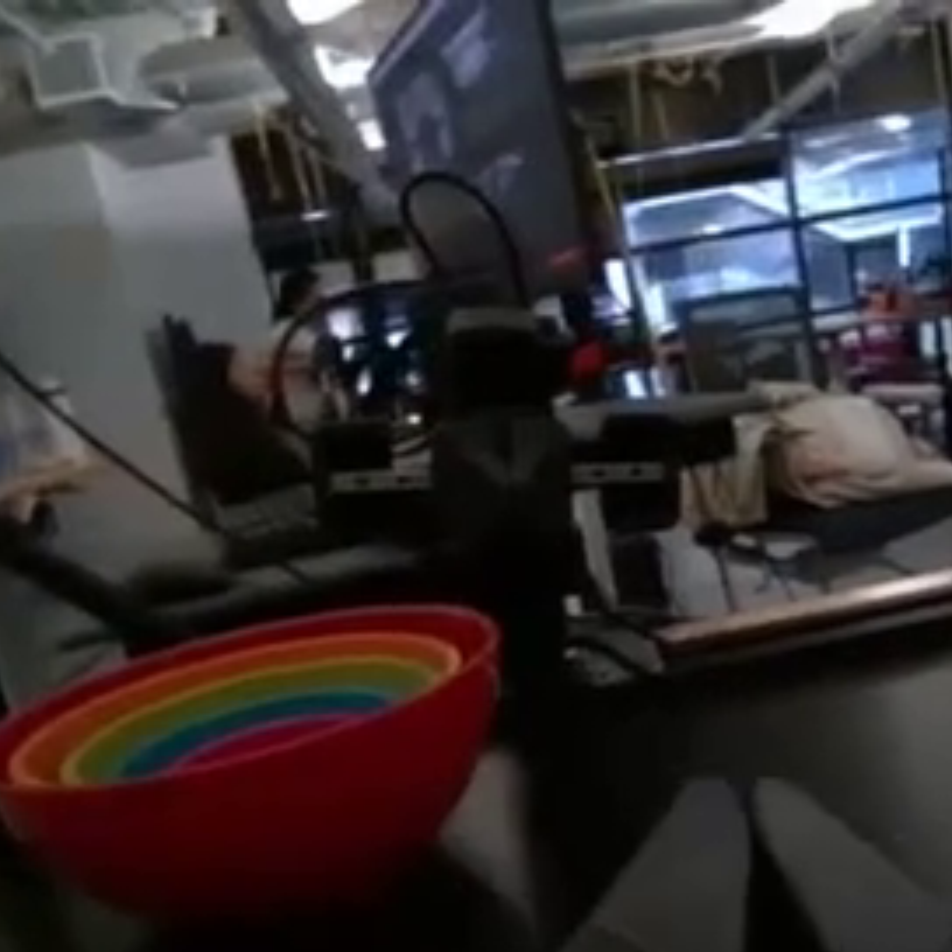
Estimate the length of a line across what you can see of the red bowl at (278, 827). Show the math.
Real span ≈ 20.5 cm
Edges: (5, 816), (488, 731)
Span in pixels = √((488 − 5)² + (816 − 731)²) = 490 px
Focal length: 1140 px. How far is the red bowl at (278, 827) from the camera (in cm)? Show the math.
Depth = focal length × real span / span in pixels = 1140 × 20.5 / 490 = 47.7 cm
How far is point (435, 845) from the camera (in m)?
0.591
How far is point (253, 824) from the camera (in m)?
0.456
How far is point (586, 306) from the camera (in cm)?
114.5
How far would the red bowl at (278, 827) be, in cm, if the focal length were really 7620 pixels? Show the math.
Depth = focal length × real span / span in pixels = 7620 × 20.5 / 490 = 318.8 cm
